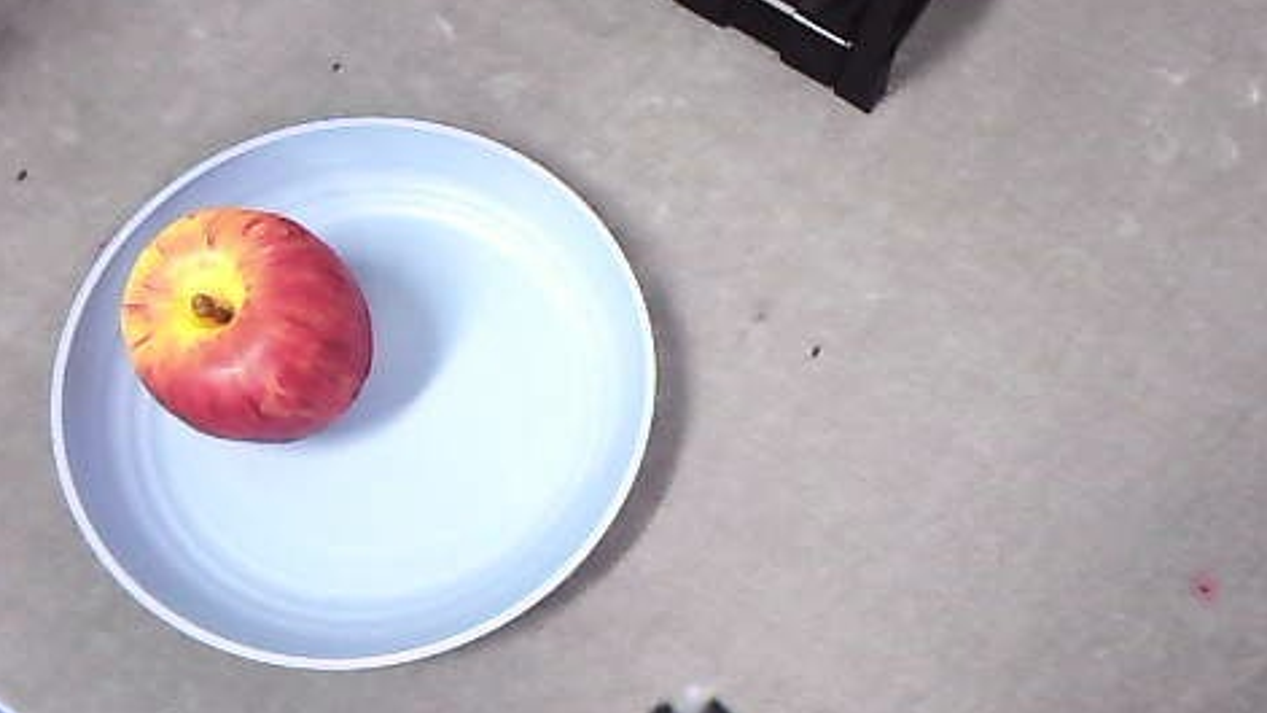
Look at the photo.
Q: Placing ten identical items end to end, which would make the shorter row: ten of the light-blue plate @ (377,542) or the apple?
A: the apple
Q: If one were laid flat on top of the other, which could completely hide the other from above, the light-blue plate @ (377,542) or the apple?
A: the light-blue plate
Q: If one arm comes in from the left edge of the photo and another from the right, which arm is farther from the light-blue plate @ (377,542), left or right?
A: right
